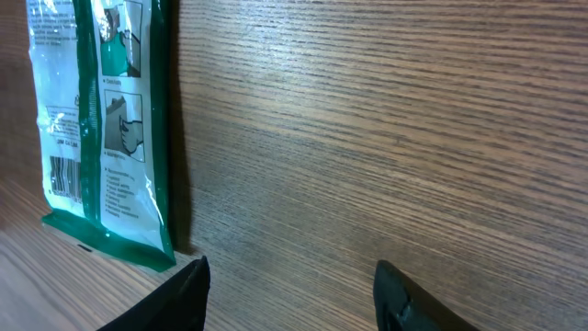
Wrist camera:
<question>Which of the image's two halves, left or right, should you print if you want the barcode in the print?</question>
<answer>left</answer>
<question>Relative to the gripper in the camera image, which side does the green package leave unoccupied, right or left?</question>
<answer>right</answer>
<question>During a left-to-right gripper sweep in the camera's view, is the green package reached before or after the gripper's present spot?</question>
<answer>before</answer>
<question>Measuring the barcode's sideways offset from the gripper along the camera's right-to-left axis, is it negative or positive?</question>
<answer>positive</answer>
